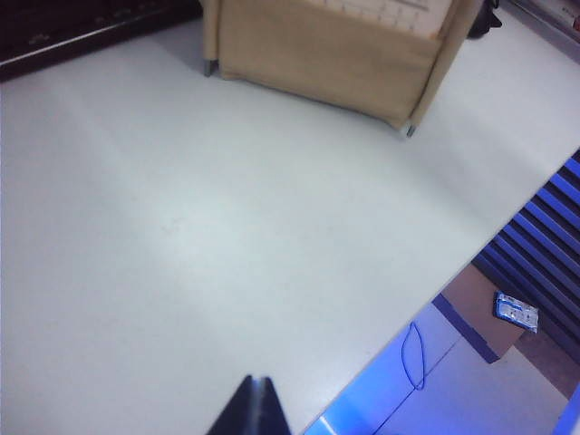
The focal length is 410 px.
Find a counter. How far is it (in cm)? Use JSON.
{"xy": [227, 253], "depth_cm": 27.5}
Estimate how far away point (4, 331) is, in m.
0.222
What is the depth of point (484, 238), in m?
0.330
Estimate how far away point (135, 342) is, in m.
0.233
